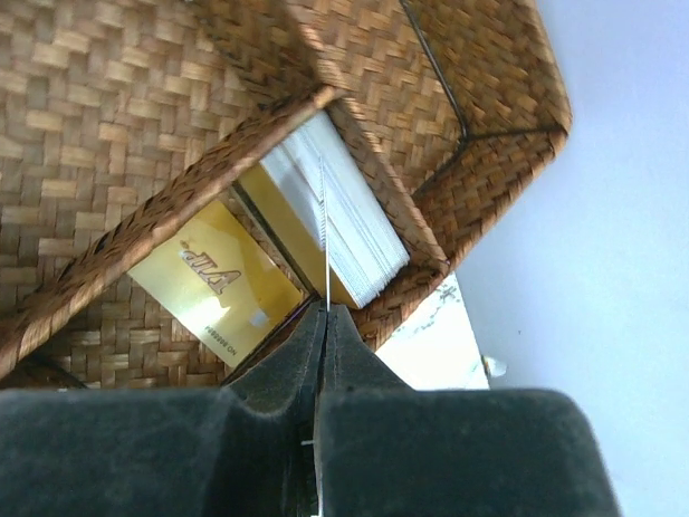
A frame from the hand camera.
**Question:** Which object, pixel (681, 388) or pixel (629, 143), has more distance to the camera?
**Answer:** The farther one is pixel (681, 388).

**Question:** What's the as-the-crow-flies distance from pixel (64, 91) to pixel (165, 95)? A rough figure will do.
**Answer:** 39 millimetres or so.

**Question:** How much is the distance from pixel (681, 388) to pixel (176, 154)? A rough figure will do.
**Answer:** ~300 millimetres

**Question:** Does pixel (498, 214) appear closer to the camera than pixel (64, 91) in this picture? Reply YES or NO.
**Answer:** NO

